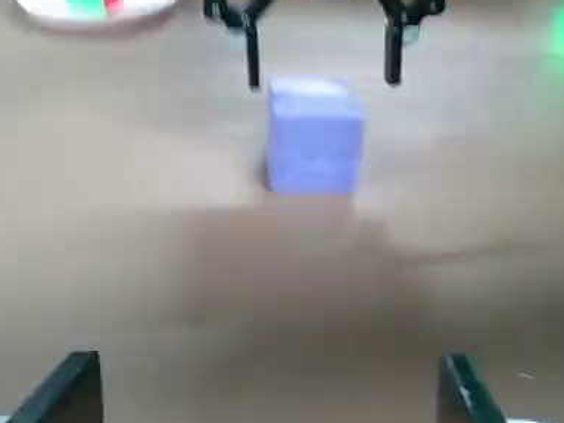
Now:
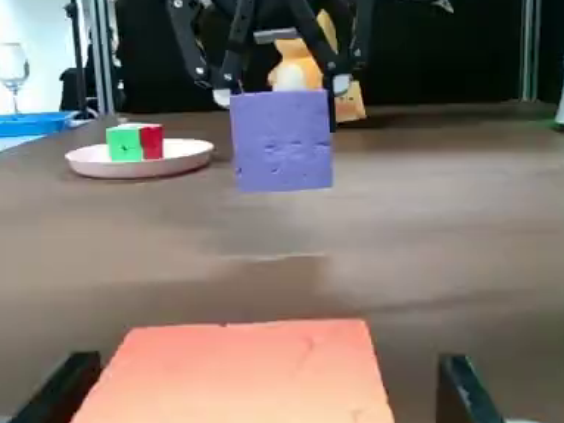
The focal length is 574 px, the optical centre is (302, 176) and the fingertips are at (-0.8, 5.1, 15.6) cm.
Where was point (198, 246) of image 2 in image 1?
[189, 162]
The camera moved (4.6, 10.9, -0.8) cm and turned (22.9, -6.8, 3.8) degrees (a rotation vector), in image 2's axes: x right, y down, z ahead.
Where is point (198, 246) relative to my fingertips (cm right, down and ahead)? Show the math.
In image 1: (189, 162)
Lens distortion: small
Corrected for the turn = (189, 162) rotated by (-22.9, 6.8, -3.8) degrees = (261, 406)
Disparity in y = 406 - 246 = 160 px
Pixels from centre = 406 - 176 = 230 px
Depth = (focal length * move down - pixels from centre * move ahead) / disparity = (574 * 10.9 - 230 * (-0.8)) / 160 = (6256.6 - (-184)) / 160 = 6440.6 / 160 = 40.3 cm
Right of the camera: about -7.4 cm
Down from the camera: about 5.0 cm
Offset = (right, down, depth) - fingertips = (-7.4, 5.0, 40.3) - (-0.8, 5.1, 15.6) = (-6.6, -0.1, 24.7) cm
Between the fingers? no
